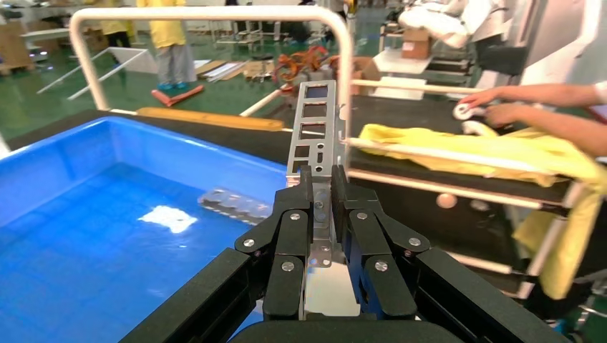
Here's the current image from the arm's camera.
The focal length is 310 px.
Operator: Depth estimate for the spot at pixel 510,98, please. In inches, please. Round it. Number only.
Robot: 48
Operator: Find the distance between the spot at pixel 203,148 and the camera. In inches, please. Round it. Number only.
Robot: 16
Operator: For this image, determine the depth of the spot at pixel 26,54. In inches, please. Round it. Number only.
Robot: 175
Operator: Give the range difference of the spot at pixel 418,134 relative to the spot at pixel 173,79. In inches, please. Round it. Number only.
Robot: -139
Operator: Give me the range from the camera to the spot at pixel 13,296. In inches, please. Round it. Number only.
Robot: 11
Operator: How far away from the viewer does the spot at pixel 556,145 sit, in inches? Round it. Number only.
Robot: 35
